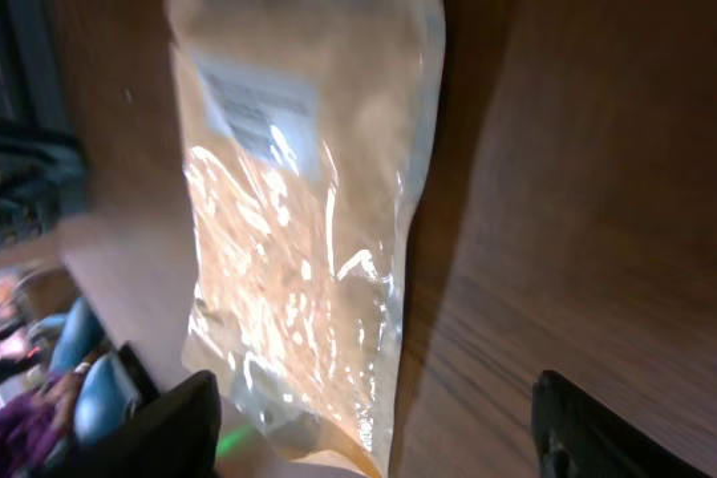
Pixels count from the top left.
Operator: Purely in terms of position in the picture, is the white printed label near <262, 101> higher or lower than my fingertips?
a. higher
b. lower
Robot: a
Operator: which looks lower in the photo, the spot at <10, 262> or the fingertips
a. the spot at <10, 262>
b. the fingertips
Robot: b
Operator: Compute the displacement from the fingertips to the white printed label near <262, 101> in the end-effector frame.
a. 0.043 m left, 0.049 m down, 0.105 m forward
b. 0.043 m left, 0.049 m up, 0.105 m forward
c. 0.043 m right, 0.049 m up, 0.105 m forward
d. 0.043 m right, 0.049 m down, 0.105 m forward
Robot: b
